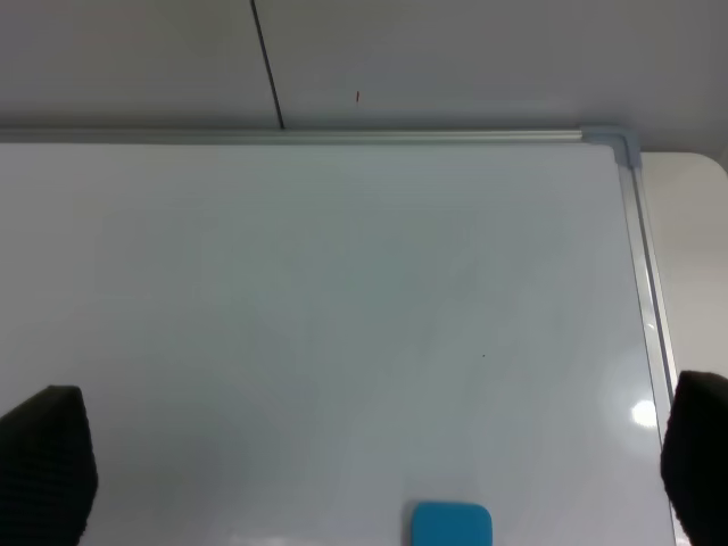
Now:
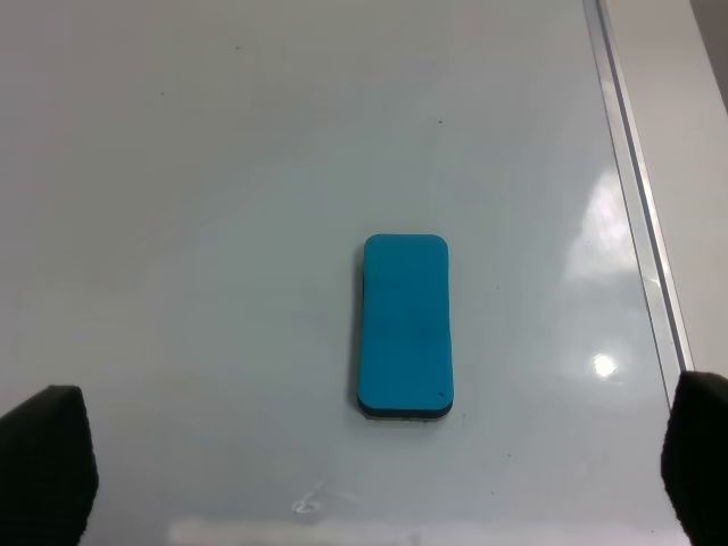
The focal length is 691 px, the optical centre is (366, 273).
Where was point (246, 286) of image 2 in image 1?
out of view
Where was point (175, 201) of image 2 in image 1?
[210, 457]
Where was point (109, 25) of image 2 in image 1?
[142, 235]
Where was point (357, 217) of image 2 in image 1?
[391, 471]
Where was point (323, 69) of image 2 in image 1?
[356, 283]
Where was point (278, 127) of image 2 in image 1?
[310, 359]
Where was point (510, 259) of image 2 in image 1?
[549, 522]
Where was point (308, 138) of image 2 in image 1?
[341, 371]
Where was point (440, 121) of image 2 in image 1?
[476, 345]
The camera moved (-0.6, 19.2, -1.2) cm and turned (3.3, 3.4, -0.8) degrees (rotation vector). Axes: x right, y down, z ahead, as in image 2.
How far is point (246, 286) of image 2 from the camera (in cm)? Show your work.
Same point in image 1: out of view, so can't triangulate
Depth ~ 42.6 cm
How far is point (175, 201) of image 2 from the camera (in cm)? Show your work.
Same point in image 1: (210, 457)
Lens distortion: small
Corrected for the turn = (210, 457) rotated by (-3.3, -3.4, 0.8) degrees = (160, 501)
Parallax in y = 501 - 201 = 300 px
Pixels from centre = 501 - 273 = 228 px
Depth = (focal length * move down - pixels from centre * move ahead) / parallax = (691 * 19.2 - 228 * (-1.2)) / 300 = (13267.2 - (-273.6)) / 300 = 13540.8 / 300 = 45.1 cm
